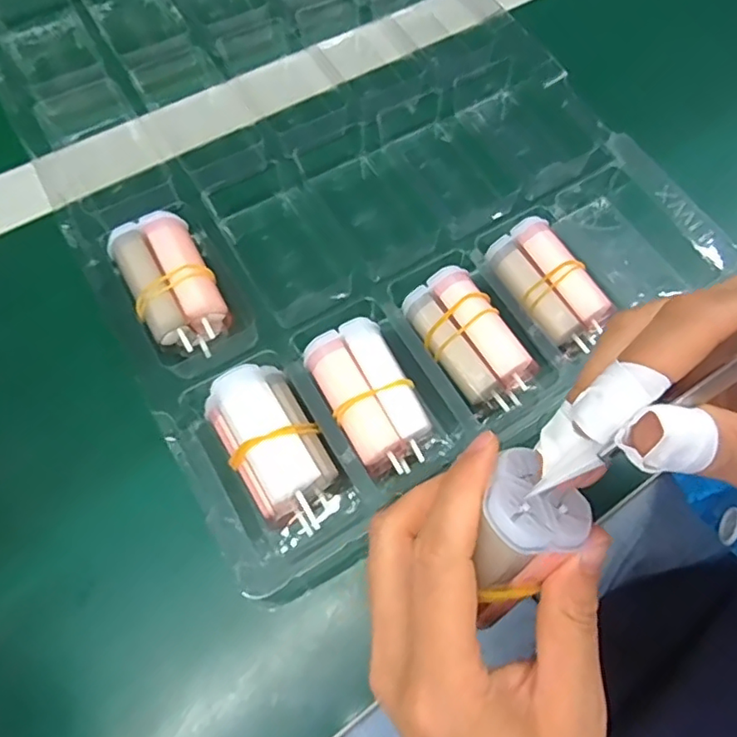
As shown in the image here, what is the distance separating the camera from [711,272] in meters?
0.282

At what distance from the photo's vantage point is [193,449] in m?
0.281

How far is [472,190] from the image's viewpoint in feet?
1.078

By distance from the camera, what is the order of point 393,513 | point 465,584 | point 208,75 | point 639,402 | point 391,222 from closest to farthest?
point 639,402 → point 465,584 → point 393,513 → point 391,222 → point 208,75

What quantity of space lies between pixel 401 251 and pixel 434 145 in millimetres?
77

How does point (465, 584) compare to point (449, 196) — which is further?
point (449, 196)

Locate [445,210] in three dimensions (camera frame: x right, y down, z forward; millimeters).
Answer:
(45, -90, 323)

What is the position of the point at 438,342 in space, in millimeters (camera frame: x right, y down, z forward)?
(33, -12, 267)

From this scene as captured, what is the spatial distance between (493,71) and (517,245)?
14.4cm

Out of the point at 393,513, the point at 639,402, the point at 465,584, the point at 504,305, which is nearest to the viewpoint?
the point at 639,402

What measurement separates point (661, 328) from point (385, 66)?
287 mm

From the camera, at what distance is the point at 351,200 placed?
331mm

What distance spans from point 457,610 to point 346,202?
0.233 meters

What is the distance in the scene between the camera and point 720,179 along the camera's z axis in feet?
3.722

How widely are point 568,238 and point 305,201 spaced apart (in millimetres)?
157

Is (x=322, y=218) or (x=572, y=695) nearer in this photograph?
(x=572, y=695)

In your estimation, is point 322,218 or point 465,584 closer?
point 465,584

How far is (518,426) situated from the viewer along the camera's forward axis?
0.915 ft

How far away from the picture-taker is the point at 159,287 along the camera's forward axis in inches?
10.98

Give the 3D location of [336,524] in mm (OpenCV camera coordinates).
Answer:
(-12, 67, 262)

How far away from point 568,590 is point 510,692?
0.115 ft

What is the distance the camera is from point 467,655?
171mm

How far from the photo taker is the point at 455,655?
169 millimetres
